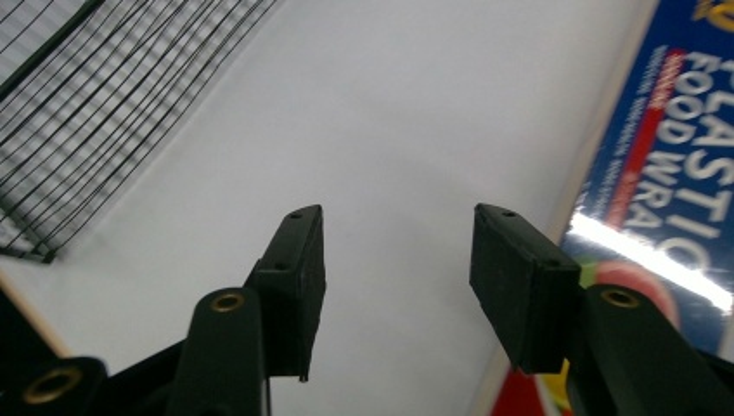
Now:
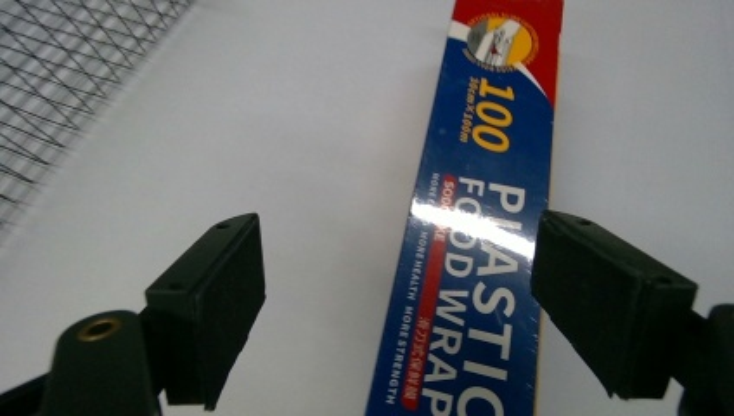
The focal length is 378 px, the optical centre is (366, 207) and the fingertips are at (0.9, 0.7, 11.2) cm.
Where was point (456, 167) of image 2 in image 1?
[688, 40]
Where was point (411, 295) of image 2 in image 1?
[622, 150]
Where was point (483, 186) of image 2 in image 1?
[717, 62]
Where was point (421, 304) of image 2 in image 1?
[629, 161]
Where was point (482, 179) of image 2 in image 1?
[717, 54]
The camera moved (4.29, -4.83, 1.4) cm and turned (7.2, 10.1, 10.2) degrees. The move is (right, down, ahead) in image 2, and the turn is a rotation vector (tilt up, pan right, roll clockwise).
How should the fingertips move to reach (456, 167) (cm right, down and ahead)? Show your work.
Same point in image 1: (688, 40)
Lens distortion: small
Corrected for the turn = (688, 40) rotated by (-7.2, -10.1, -10.2) degrees = (551, 69)
Disparity in y = 69 - 167 = -98 px
Pixels from centre = 69 - 207 = -138 px
Depth = (focal length · move down - pixels from centre · move ahead) / disparity = (378 · (-4.83) - (-138) · 1.4) / (-98) = (-1825.74 - (-193.2)) / (-98) = -1632.54 / (-98) = 16.7 cm
Right of the camera = (x - centre x) · depth / focal length = (456 - 366) · 16.7 / 378 = 4.0 cm
Down from the camera = (y - centre y) · depth / focal length = (167 - 207) · 16.7 / 378 = -1.8 cm
From the fingertips = (right, down, depth) - fingertips = (4.0, -1.8, 16.7) - (0.9, 0.7, 11.2) = (3.1, -2.5, 5.5) cm
Between the fingers? no
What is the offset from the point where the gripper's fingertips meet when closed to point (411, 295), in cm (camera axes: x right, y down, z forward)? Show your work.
Same point in image 1: (622, 150)
Lens distortion: small
Corrected for the turn = (622, 150) rotated by (-7.2, -10.1, -10.2) degrees = (523, 167)
Disparity in y = 167 - 295 = -128 px
Pixels from centre = 167 - 207 = -40 px
Depth = (focal length · move down - pixels from centre · move ahead) / disparity = (378 · (-4.83) - (-40) · 1.4) / (-128) = (-1825.74 - (-56)) / (-128) = -1769.74 / (-128) = 13.8 cm
Right of the camera = (x - centre x) · depth / focal length = (411 - 366) · 13.8 / 378 = 1.6 cm
Down from the camera = (y - centre y) · depth / focal length = (295 - 207) · 13.8 / 378 = 3.2 cm
From the fingertips = (right, down, depth) - fingertips = (1.6, 3.2, 13.8) - (0.9, 0.7, 11.2) = (0.7, 2.5, 2.6) cm
Between the fingers? no
